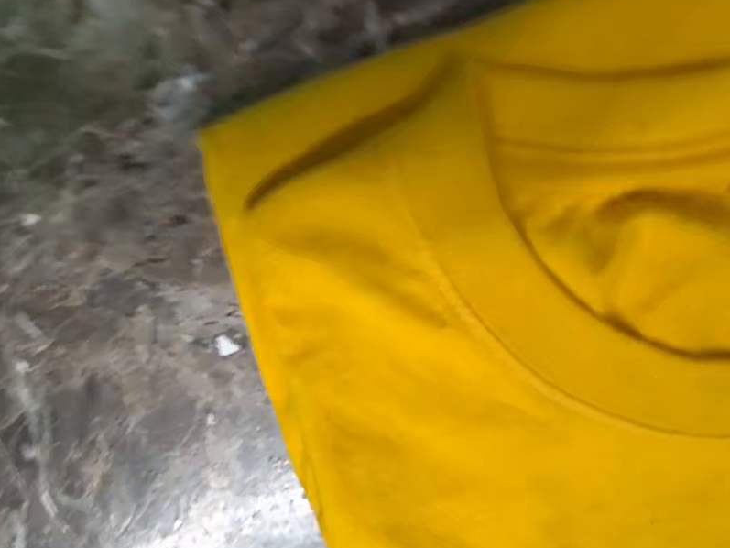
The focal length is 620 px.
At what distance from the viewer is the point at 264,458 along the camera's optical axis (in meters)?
0.20

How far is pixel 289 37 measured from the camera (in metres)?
0.17

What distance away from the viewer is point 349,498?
7.20 inches

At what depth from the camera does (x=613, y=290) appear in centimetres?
16.9

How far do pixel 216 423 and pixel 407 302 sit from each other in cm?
7.6

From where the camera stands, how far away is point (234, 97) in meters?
0.17

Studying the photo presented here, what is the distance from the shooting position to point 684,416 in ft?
0.57

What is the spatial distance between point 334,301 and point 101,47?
9.6 cm

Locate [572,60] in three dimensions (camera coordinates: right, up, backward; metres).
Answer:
(0.050, 0.049, -0.166)

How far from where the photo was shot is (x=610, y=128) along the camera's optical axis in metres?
0.17

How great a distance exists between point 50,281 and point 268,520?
103 mm

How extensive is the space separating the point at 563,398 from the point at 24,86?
0.17m

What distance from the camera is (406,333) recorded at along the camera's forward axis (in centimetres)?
17.0

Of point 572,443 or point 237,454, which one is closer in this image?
point 572,443

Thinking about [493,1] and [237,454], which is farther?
[237,454]

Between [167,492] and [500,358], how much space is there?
0.388ft

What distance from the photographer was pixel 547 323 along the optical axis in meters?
0.17

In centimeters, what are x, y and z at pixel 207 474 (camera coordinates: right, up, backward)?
(-5.4, -6.3, -20.0)

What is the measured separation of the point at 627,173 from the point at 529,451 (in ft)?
0.24

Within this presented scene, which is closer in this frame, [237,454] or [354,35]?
[354,35]

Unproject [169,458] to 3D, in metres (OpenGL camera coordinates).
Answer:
(-0.067, -0.058, -0.199)
